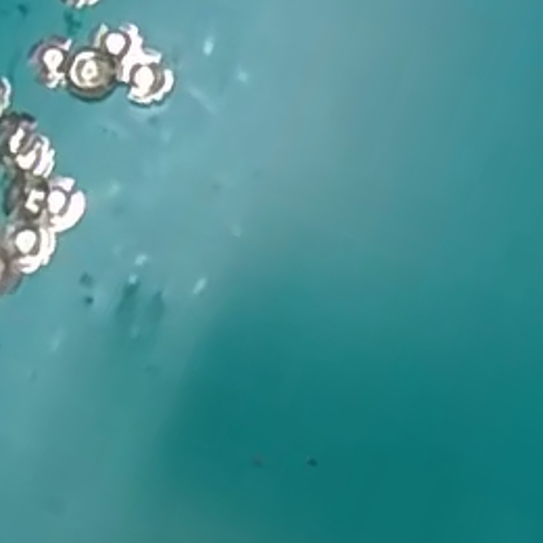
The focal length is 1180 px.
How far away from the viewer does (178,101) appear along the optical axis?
234mm

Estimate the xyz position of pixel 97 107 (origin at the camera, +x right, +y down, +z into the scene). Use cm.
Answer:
(-3.5, -3.3, 23.3)

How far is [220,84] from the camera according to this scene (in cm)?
23.6

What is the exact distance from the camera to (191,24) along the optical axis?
24.0 centimetres

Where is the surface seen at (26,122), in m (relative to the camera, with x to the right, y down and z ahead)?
(-0.049, -0.030, 0.232)

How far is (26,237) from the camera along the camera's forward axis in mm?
227

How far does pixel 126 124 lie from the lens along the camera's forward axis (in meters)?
0.23

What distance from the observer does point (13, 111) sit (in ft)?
0.76

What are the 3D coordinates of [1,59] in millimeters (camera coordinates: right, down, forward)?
(-55, -43, 234)

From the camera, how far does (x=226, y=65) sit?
0.24 metres

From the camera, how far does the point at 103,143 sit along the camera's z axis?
9.16 inches

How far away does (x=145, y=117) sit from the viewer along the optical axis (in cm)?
23.3
